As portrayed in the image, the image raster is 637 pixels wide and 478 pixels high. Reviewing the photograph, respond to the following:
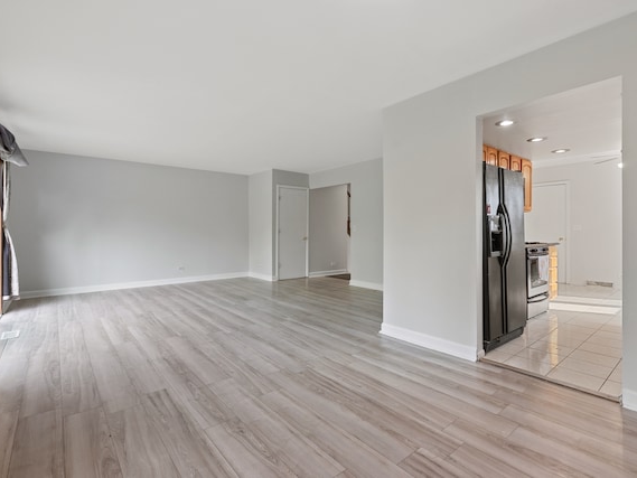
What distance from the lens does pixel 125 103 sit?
3262 millimetres

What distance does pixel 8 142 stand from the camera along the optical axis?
3382 millimetres

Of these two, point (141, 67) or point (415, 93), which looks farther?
point (415, 93)

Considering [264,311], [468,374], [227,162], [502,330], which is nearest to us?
[468,374]

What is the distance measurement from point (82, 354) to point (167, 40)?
2753mm

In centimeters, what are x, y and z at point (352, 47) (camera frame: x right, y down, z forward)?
(24, -142, 234)

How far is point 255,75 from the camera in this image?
273cm

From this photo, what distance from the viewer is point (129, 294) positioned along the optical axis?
5.38 metres

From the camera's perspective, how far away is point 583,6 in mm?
1945

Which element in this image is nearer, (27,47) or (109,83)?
(27,47)

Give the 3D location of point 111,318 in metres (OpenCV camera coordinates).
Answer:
(-2.67, 1.02, 3.94)

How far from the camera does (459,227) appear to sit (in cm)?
282

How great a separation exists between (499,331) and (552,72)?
86.7 inches

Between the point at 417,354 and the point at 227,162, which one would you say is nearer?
the point at 417,354

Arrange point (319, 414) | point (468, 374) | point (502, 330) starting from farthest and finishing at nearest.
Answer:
point (502, 330), point (468, 374), point (319, 414)

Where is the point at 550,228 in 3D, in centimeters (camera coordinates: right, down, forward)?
(460, -20, 645)

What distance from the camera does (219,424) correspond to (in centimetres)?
179

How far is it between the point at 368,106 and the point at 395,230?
1383 mm

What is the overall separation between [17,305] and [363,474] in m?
5.70

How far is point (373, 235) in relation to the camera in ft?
20.7

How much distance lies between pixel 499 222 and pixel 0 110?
5.45 m

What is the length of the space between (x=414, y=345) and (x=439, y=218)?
125 centimetres

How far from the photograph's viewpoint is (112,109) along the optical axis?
341 cm
